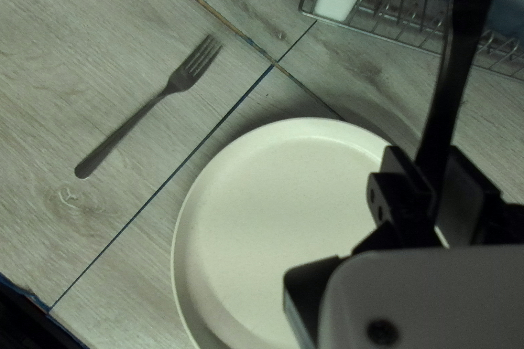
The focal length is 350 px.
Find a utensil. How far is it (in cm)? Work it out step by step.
Location: (187, 74)
Endpoints: (81, 178), (218, 42)
Apparent size = √((218 - 81)² + (178 - 42)²) = 193 px
Physical size ≈ 18.7 cm
Distance from the camera = focal length × physical size / apparent size = 350 × 18.7 / 193 = 33.9 cm
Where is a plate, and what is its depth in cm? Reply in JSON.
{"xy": [274, 215], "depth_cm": 33.2}
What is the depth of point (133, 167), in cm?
32.4
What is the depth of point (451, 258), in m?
0.081
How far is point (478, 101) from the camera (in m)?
0.385
